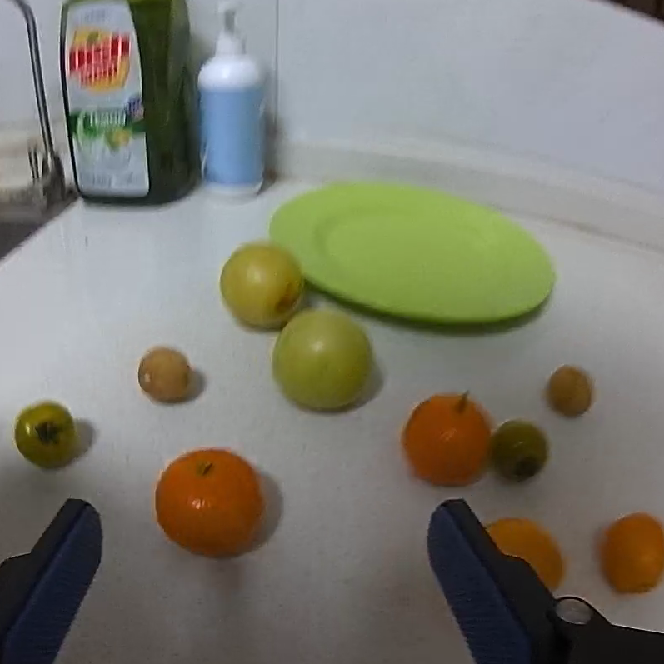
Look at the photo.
> If I poke the left side of the dish soap bottle at x=125, y=27, as seen in the image, does it move closer to the green tomato at x=324, y=355?
Yes.
> Moving the dish soap bottle at x=125, y=27 and the green tomato at x=324, y=355 only sideways so that one eclipses the other as seen from the camera, which does the eclipsing, the dish soap bottle at x=125, y=27 or the green tomato at x=324, y=355?
The green tomato.
> If someone viewed this photo upside down, would the green tomato at x=324, y=355 look lower than the dish soap bottle at x=125, y=27 to them?
No.
> If the gripper were lined up over the green tomato at x=324, y=355 but meant to reach the dish soap bottle at x=125, y=27, which way should it shift in the image, right or left?
Left.
